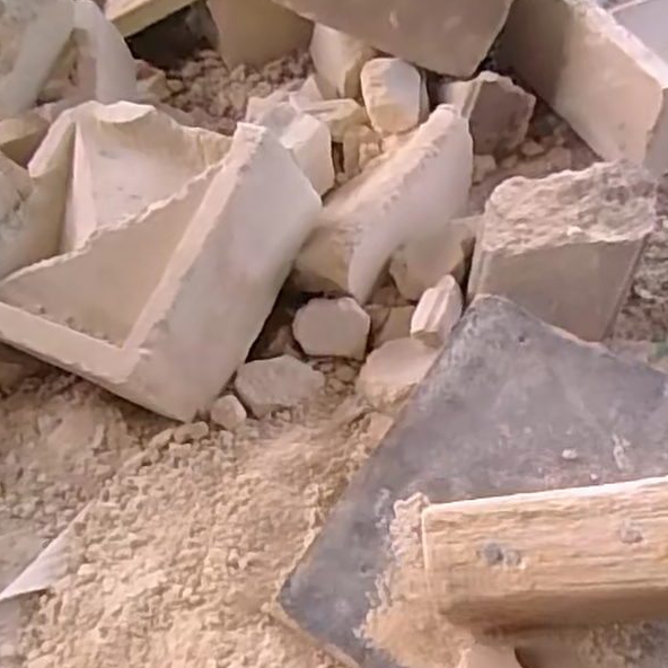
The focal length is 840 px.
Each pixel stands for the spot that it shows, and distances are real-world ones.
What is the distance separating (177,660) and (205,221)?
10.59 inches

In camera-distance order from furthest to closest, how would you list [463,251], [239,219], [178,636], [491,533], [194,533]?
[463,251] > [239,219] > [194,533] > [178,636] > [491,533]

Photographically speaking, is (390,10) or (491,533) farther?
(390,10)

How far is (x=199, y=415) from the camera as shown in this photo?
1.860 feet

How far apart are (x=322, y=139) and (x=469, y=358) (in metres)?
0.251

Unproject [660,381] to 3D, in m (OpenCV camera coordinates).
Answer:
(0.195, 0.029, 0.504)

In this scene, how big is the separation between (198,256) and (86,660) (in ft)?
0.813

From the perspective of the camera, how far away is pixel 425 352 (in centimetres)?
56.1

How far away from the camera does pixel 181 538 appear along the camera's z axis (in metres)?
0.500

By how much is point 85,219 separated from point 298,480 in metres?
0.249

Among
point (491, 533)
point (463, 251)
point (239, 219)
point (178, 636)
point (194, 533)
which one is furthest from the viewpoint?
point (463, 251)

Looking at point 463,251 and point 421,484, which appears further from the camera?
point 463,251

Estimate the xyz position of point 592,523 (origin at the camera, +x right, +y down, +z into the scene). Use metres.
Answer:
(0.108, 0.079, 0.348)

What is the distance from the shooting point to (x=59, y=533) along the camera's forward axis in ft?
1.773

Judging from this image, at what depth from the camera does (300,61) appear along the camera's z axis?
0.837 meters

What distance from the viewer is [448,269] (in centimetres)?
61.9

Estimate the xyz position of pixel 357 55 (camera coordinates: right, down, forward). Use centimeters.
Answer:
(2.0, -24.6, 74.9)

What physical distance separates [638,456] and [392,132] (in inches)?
13.60

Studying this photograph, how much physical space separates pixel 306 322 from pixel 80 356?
160mm

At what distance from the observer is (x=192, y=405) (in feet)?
1.840

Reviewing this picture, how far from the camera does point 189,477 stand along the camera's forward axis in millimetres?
535

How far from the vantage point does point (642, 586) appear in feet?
1.098
